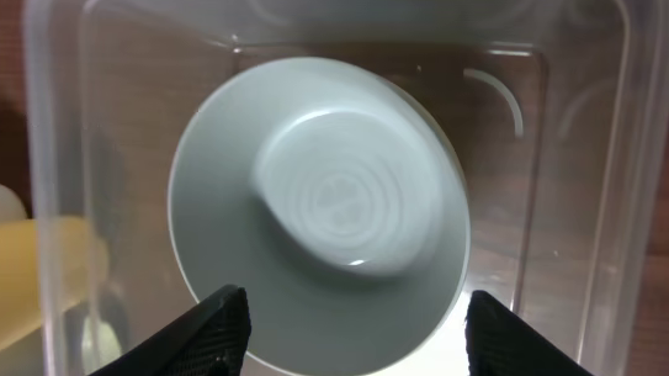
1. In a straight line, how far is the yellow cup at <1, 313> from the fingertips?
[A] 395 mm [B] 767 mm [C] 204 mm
C
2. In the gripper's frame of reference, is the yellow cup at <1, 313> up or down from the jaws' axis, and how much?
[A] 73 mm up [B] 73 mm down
B
